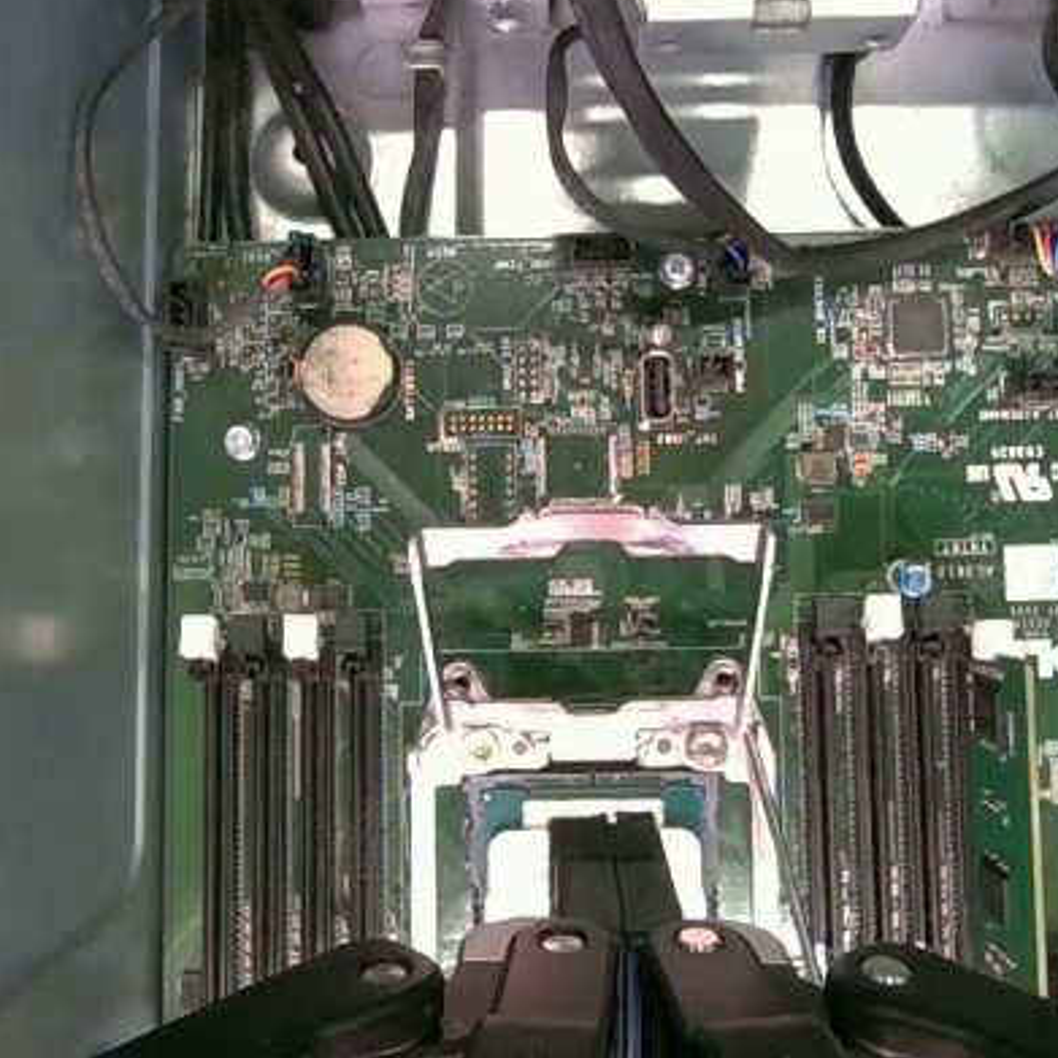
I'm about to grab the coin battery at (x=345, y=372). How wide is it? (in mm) 22 mm or so.
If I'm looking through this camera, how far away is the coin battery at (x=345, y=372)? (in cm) 22.7 cm from the camera.
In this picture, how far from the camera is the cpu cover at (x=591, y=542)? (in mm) I'd say 226 mm.
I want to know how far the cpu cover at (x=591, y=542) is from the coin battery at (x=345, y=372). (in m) Best guess: 0.063 m.
